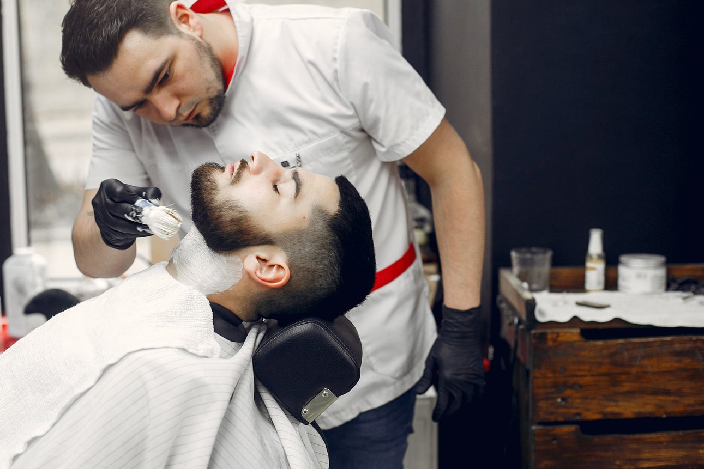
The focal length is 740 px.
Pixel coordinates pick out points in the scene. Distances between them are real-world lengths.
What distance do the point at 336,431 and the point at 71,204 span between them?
1.51 m

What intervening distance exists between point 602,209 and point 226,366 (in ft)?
4.71

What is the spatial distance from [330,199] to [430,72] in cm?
155

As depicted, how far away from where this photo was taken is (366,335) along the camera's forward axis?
66.9 inches

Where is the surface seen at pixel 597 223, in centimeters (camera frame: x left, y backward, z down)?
(-73, -222, -3)

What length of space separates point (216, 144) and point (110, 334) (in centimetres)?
57

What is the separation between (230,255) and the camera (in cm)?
129

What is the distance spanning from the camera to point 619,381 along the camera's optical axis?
1.86 metres

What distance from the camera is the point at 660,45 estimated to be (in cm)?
215

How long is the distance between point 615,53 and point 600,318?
80 centimetres

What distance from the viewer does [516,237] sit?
7.30 feet

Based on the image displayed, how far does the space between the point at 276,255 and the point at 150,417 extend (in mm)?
357

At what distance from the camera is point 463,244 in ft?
5.58

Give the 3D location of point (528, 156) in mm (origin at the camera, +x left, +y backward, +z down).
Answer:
(-515, -2182, -228)

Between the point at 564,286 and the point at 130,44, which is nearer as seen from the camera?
the point at 130,44

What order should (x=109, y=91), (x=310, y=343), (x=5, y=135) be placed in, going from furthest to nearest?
(x=5, y=135)
(x=109, y=91)
(x=310, y=343)

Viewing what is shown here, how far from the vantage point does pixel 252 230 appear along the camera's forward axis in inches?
50.4

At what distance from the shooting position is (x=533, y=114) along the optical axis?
216 cm

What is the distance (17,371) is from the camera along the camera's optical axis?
1.18 metres

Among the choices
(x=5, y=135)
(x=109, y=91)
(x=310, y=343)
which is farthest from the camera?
(x=5, y=135)

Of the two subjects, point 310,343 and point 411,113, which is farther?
point 411,113

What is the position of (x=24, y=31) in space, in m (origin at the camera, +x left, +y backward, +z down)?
(1.17, -2.61, -0.73)

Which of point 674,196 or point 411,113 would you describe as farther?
point 674,196
